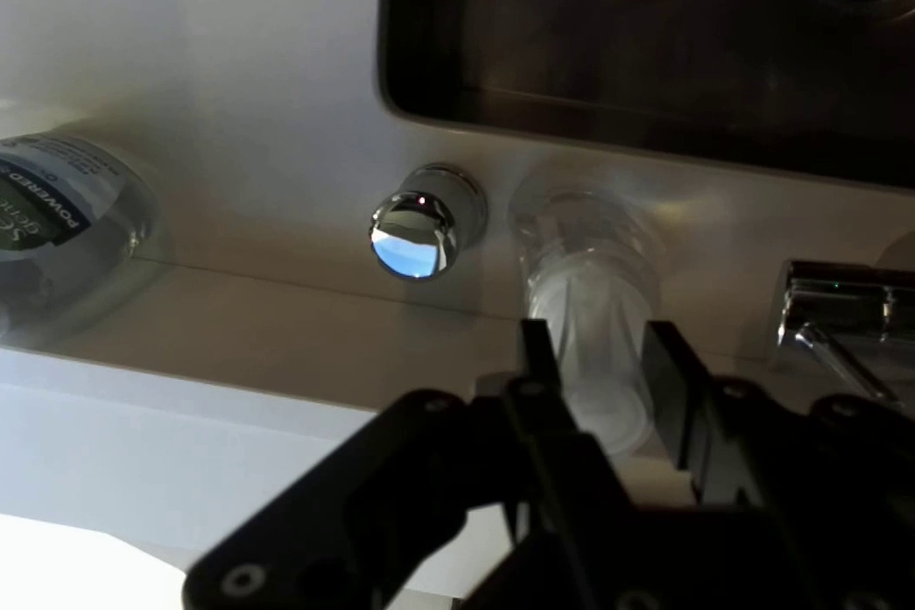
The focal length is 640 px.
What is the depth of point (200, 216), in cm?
34.5
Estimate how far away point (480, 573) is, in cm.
30.0
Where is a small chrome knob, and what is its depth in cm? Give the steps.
Position in the image: (428, 221)
Edges: (396, 192), (458, 254)
Span in the image = sqrt((458 - 396)^2 + (254 - 192)^2) = 88 px
Real span ≈ 3.7 cm
Depth = focal length * real span / span in the image = 640 * 3.7 / 88 = 26.9 cm
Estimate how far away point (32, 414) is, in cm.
28.6
